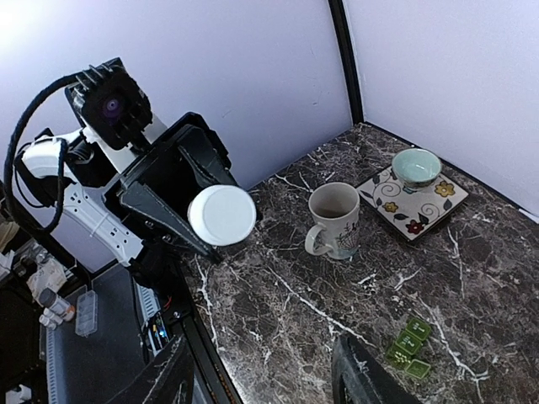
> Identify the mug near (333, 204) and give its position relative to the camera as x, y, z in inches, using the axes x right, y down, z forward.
(5.4, 0.1, 21.2)
